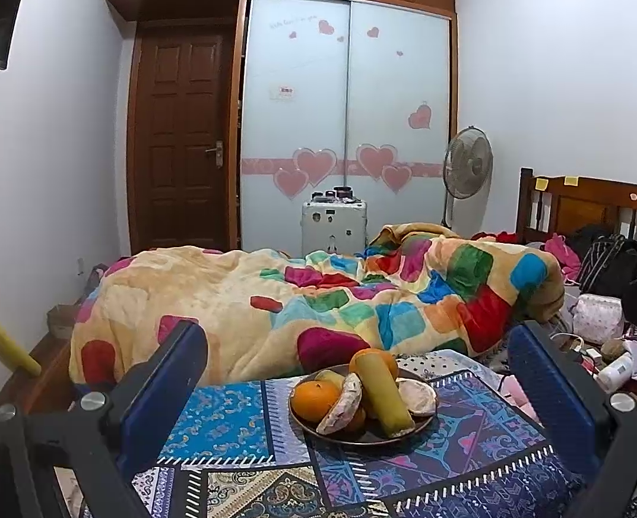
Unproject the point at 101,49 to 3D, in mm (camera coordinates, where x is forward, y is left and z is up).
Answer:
(1913, 1579, 1389)

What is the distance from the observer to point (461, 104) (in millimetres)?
2243

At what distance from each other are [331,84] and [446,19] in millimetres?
1036

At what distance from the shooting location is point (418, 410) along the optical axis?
0.415 metres

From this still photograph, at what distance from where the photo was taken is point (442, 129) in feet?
7.677

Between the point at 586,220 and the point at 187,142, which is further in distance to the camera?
the point at 187,142

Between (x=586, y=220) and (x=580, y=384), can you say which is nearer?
(x=580, y=384)

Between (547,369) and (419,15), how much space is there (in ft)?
8.927

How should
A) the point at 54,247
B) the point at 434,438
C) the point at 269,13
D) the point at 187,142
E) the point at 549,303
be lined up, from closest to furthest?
the point at 434,438, the point at 549,303, the point at 54,247, the point at 269,13, the point at 187,142

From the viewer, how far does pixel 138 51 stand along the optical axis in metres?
2.339

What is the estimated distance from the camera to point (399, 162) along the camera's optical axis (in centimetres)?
234.7

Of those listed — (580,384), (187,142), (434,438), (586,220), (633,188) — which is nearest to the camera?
(580,384)

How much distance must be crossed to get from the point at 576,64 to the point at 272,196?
190.5cm

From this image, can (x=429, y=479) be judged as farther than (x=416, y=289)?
No

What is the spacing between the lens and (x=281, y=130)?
2189 mm

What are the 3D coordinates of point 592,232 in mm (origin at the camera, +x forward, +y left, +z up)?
(1144, -1076, 77)

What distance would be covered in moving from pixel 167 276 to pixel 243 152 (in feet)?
4.822

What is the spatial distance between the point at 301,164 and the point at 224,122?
854mm

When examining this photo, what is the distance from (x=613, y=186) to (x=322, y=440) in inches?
58.70

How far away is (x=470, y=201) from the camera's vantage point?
7.157ft

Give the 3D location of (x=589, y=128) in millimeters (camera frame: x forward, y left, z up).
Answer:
(1226, -1207, 564)

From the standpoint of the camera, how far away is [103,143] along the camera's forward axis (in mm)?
2254

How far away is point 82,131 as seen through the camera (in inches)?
73.94
